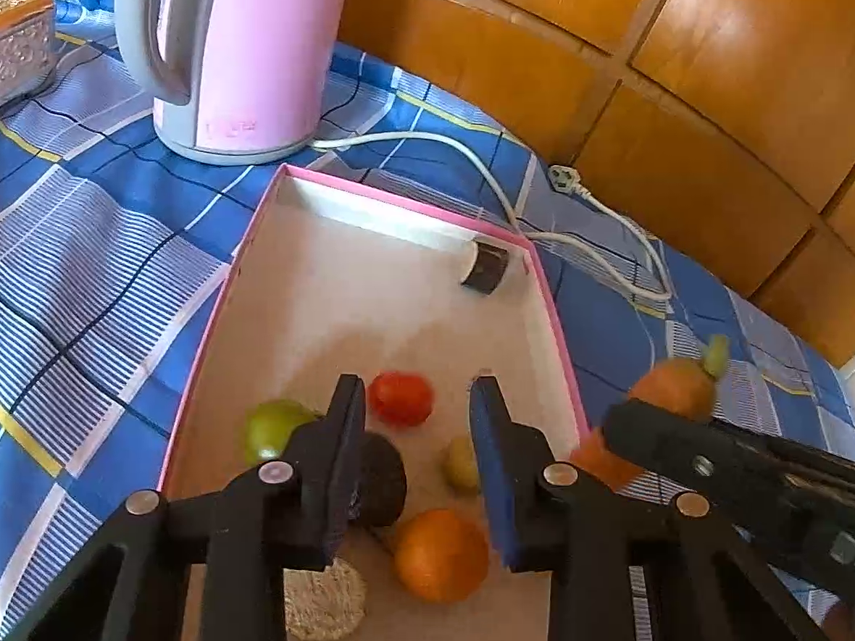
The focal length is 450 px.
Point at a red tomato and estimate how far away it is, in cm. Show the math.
Location: (401, 398)
Edges: (396, 425), (404, 373)
Span in pixels = √((404 − 396)² + (425 − 373)²) = 53 px
True span ≈ 2.6 cm
Distance = focal length × true span / span in pixels = 450 × 2.6 / 53 = 22.1 cm
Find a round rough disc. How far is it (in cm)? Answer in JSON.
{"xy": [324, 604], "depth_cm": 11.6}
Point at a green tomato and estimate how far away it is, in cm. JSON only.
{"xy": [272, 421], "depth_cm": 15.5}
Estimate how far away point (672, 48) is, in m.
0.38
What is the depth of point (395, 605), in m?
0.14
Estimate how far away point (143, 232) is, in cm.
23.3
